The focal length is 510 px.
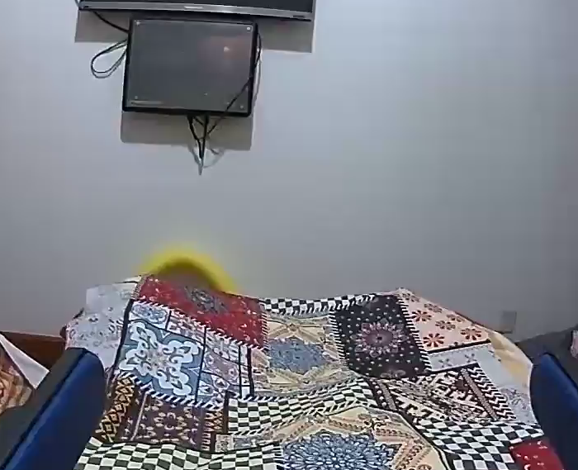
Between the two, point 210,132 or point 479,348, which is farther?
point 210,132

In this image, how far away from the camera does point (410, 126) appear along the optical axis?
1.63 meters

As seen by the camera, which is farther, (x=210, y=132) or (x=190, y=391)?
(x=210, y=132)

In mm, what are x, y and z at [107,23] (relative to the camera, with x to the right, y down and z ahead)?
(-580, -656, 1429)

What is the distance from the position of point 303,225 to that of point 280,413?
1026 millimetres

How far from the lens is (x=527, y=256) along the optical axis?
1.80 meters

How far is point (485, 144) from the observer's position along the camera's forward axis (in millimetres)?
1676

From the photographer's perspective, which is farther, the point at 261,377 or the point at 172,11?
the point at 172,11

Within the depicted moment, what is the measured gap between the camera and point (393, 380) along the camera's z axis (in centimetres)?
82.5

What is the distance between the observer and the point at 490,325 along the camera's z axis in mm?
1844

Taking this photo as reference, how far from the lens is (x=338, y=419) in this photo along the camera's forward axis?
1.968 ft

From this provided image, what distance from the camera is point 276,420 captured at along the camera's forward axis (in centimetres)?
64.4

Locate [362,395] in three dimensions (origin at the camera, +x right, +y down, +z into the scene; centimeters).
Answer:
(9.8, 22.0, 66.7)

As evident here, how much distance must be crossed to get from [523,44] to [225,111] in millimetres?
1099

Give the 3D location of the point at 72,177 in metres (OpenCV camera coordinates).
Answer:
(-0.697, -0.178, 1.518)

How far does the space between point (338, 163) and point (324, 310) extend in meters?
0.71

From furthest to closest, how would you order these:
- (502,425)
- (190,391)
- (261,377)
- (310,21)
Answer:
(310,21)
(261,377)
(190,391)
(502,425)

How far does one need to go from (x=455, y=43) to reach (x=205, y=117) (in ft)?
2.88

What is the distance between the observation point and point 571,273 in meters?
1.85

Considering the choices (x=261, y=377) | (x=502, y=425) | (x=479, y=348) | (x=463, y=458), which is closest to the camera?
(x=463, y=458)

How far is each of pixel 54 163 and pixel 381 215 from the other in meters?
1.09

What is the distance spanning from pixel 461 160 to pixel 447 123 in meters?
0.14

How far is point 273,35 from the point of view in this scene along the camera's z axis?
59.32 inches
